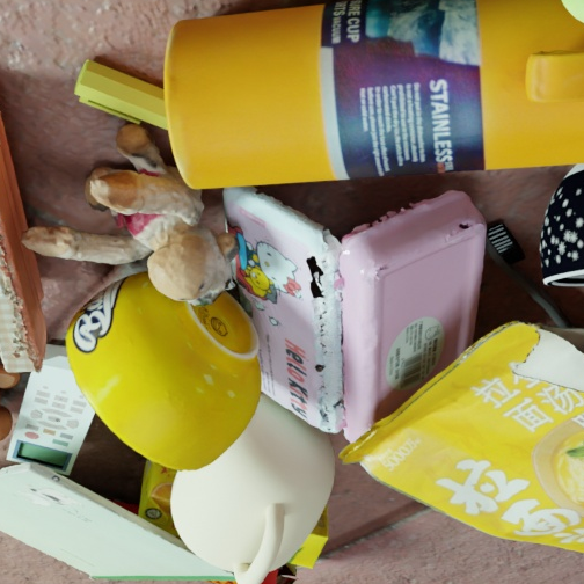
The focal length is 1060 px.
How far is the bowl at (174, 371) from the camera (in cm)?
60.0
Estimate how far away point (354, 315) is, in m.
0.553
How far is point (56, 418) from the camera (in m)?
0.740
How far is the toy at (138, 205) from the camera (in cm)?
55.0
